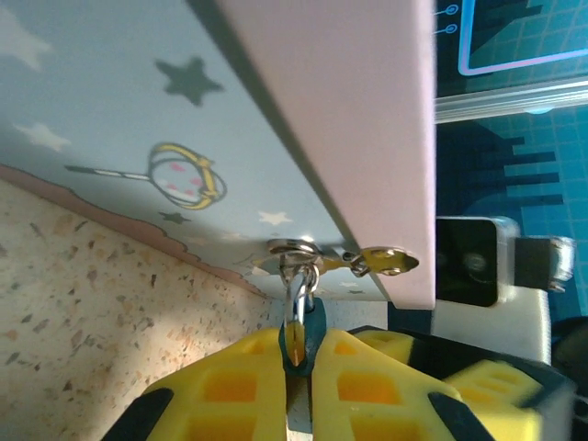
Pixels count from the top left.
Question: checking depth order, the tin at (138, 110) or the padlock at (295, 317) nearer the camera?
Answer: the tin

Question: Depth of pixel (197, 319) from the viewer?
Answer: Roughly 0.120 metres from the viewpoint.

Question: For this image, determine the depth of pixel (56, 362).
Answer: 0.074 metres or so.

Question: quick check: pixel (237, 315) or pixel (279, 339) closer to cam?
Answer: Pixel (279, 339) sits closer.

